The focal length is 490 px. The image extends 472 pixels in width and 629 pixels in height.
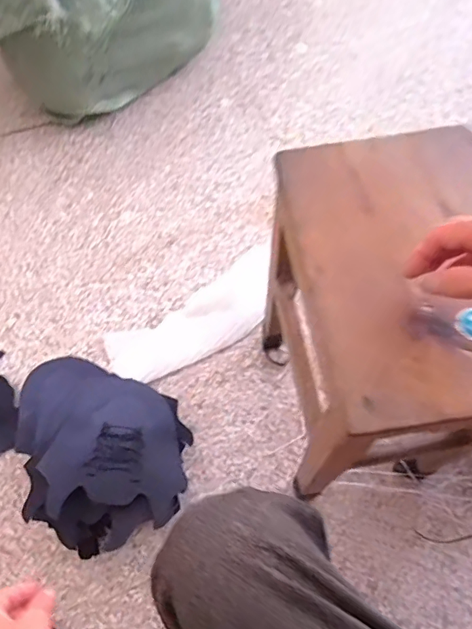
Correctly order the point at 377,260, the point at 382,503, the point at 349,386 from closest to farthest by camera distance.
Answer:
1. the point at 349,386
2. the point at 377,260
3. the point at 382,503

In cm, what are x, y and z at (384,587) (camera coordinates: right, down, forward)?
(22.6, 42.0, 70.3)

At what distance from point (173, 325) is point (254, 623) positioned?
0.648 metres

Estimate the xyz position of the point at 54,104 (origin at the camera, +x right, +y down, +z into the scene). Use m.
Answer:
(-0.406, -0.453, 1.145)

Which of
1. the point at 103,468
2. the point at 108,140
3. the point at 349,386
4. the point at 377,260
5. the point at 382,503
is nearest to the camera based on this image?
the point at 349,386

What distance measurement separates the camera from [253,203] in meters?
1.080

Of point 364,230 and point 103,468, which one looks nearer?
point 364,230

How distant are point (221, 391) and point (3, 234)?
579mm

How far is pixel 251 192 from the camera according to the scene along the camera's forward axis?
1093 mm

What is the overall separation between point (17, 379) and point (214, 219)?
0.508 meters

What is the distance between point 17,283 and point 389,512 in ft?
2.650

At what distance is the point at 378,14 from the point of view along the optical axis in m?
1.369

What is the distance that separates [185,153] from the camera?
1.154 m

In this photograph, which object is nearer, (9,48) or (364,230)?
(364,230)

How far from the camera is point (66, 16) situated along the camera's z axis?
37.95 inches

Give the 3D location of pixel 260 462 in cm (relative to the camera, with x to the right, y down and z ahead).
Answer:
(3.9, 25.4, 79.6)

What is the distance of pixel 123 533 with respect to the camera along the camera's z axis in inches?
25.47

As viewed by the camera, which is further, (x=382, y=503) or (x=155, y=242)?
(x=155, y=242)

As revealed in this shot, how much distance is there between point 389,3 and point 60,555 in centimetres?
150.5

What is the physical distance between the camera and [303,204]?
52.9 centimetres

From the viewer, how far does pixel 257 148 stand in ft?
3.745

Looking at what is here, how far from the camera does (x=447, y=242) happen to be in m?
0.387

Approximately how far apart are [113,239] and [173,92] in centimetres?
46.0
